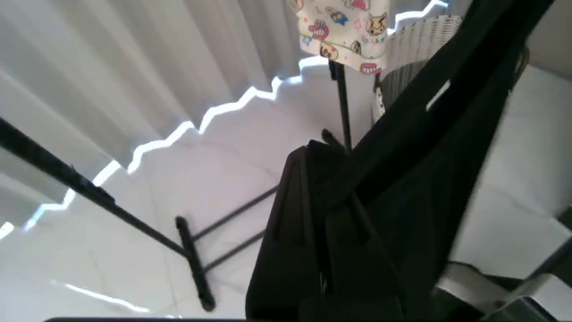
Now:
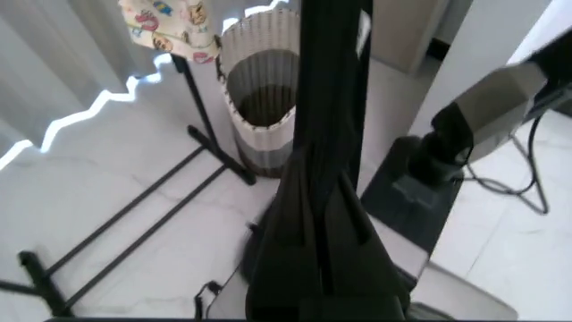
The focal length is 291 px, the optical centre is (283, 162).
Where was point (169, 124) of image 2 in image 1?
[304, 125]
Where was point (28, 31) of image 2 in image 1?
[209, 36]
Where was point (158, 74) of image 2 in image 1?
[300, 77]
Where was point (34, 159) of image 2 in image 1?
[193, 140]
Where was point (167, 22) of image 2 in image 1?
[338, 32]
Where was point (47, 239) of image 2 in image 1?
[195, 210]
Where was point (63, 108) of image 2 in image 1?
[220, 101]
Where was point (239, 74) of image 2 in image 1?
[388, 85]
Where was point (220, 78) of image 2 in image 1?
[376, 89]
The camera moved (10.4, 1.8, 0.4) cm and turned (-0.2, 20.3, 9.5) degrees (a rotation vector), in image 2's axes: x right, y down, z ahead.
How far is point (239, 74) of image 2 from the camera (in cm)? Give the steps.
Same point in image 1: (388, 85)
Lens distortion: small
Corrected for the turn = (388, 85) rotated by (0.2, -20.3, -9.5) degrees = (268, 81)
Shift in x = 268 - 239 = 29 px
Pixels from centre = 268 - 283 = -15 px
Depth = (focal length · move right - pixels from centre · move ahead) / shift = (291 · 10.4 - (-15) · 0.4) / 29 = (3026.4 - (-6)) / 29 = 3032.4 / 29 = 104.6 cm
